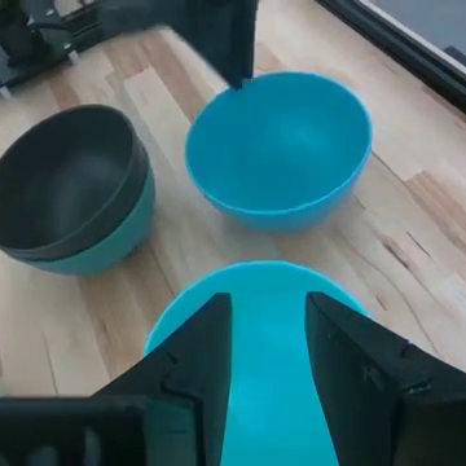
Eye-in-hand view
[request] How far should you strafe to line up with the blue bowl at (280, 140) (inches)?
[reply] It's 1.5 in to the right.
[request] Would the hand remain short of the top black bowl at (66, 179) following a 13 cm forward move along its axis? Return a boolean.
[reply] True
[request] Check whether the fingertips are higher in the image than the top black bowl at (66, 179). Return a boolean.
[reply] False.
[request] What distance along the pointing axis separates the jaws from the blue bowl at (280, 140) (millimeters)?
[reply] About 316 mm.
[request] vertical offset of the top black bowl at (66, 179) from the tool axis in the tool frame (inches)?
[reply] The gripper should go 1.5 in down.
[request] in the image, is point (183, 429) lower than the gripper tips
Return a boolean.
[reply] True.
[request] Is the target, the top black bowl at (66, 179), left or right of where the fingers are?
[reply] I'd say left.
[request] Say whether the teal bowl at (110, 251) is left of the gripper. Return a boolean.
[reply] True
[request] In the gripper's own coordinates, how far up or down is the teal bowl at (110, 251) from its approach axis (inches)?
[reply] Move the gripper 3.0 in down.
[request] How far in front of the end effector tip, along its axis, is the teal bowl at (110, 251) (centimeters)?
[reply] 21.9 cm ahead.
